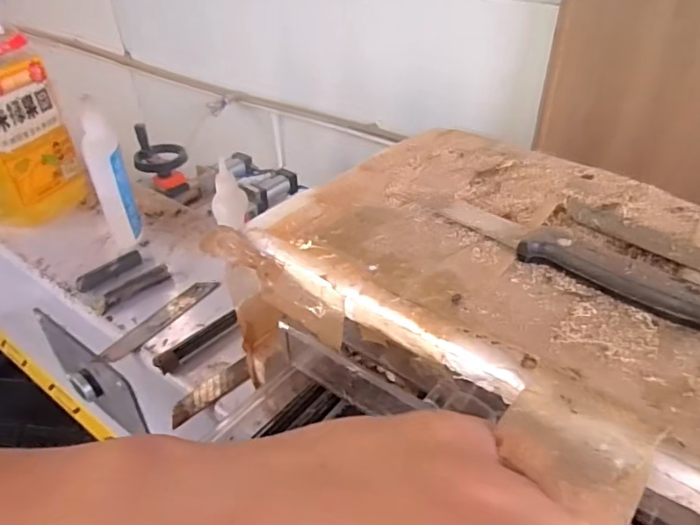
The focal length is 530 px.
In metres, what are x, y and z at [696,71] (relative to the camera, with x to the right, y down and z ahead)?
(0.722, -0.398, 1.064)

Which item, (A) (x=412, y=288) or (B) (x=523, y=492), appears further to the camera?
(A) (x=412, y=288)

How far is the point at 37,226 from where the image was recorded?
1.673 ft

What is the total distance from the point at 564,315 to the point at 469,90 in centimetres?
149.2

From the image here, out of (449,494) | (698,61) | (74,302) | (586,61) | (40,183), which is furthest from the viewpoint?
(586,61)

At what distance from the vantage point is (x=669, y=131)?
1.14m

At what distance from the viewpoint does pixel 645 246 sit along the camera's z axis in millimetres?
223

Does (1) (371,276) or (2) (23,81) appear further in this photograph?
(2) (23,81)

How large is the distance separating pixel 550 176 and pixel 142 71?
2.69m

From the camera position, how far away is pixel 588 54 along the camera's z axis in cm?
115.8

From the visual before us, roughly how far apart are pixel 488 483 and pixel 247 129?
216.9cm

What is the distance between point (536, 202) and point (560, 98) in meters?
1.12

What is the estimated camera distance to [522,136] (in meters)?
1.43

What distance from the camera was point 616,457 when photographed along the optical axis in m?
0.14

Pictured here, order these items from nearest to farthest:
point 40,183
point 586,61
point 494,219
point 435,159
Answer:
point 494,219 < point 435,159 < point 40,183 < point 586,61

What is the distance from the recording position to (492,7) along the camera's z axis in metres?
1.41

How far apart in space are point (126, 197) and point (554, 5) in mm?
1172

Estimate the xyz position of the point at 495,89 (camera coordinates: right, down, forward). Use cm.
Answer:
(41.3, -49.0, 147.5)

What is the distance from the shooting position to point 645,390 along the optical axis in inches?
6.28

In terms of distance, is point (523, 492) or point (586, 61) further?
point (586, 61)

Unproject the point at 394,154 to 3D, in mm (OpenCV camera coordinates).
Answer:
(26, -63, 307)

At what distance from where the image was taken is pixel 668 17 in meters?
1.04

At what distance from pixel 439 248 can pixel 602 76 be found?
114.9cm
